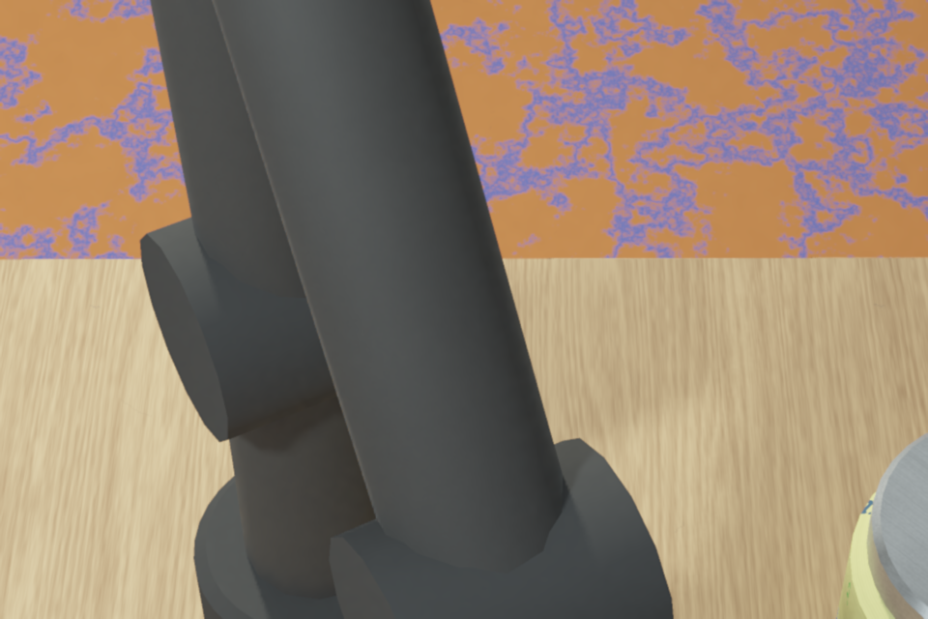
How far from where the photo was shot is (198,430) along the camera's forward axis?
0.727 metres

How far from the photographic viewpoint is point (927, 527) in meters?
0.579

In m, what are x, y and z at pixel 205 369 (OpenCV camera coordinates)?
(-0.064, 0.015, 0.554)

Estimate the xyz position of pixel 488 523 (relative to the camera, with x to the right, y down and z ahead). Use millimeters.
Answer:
(5, 47, 492)

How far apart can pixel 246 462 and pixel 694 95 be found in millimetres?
1544

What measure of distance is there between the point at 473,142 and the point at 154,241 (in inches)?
59.84

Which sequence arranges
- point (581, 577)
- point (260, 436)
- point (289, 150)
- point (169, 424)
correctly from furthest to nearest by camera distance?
point (169, 424), point (260, 436), point (581, 577), point (289, 150)

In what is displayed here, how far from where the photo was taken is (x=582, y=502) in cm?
50.7

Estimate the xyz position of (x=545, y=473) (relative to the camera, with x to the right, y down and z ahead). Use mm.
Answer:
(18, 37, 500)

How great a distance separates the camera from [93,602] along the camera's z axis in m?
0.684

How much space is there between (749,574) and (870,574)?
102 mm

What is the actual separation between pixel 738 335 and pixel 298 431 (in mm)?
217

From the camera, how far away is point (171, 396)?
73.7cm

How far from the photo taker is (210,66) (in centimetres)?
49.9

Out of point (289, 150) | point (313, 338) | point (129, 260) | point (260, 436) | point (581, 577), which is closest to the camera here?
point (289, 150)

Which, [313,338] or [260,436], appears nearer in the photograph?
[313,338]

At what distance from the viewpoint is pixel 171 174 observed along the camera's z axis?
2044mm

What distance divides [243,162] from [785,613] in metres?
0.253

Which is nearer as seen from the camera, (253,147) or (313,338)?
(253,147)

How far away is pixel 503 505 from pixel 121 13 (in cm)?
176.5

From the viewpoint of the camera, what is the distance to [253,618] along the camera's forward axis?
638mm

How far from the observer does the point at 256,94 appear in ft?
1.516

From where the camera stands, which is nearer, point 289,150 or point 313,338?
point 289,150
